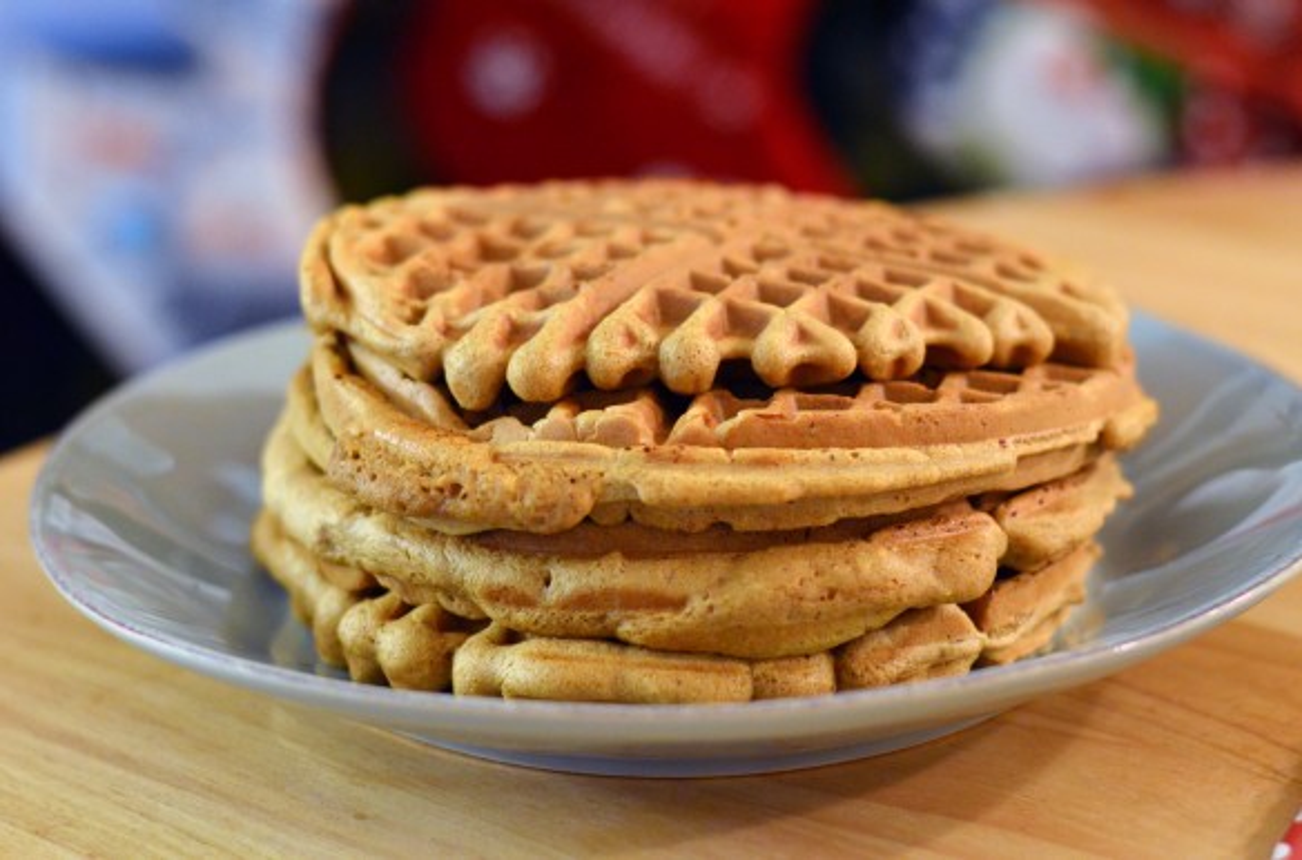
Determine whether the top waffle @ (685, 288) is positioned at a distance of less than 120 cm from the camera. Write 1 for yes and 0 for no.
Answer: 1
What is the distance between the top waffle @ (685, 288) and the waffle @ (687, 442), measured point to point? Answer in a sentence.
Answer: Measured in 3D, the distance from the top waffle @ (685, 288) to the waffle @ (687, 442) is 6.5 cm.
Distance between point (881, 647) and point (248, 569) please
Answer in a sentence.
Answer: The distance separating point (881, 647) and point (248, 569) is roughly 15.7 cm.
In terms of distance to the camera, which is greater: point (841, 645) or point (248, 569)? Answer in a sentence.
Answer: Of point (841, 645) and point (248, 569), the one with the larger depth is point (248, 569).
How far would I have to move to get from point (841, 645) to point (576, 629) in a straight line? Answer in a sentence.
Answer: The direct distance between point (841, 645) and point (576, 629) works out to 5.1 cm.
distance from camera to the waffle @ (687, 442)? Answer in a sentence.
Answer: The distance between the lens and the waffle @ (687, 442) is 43.5 cm.
Given 100 cm, is point (576, 629) nearer the camera than that? Write 1 for yes and 0 for no.
Answer: 1
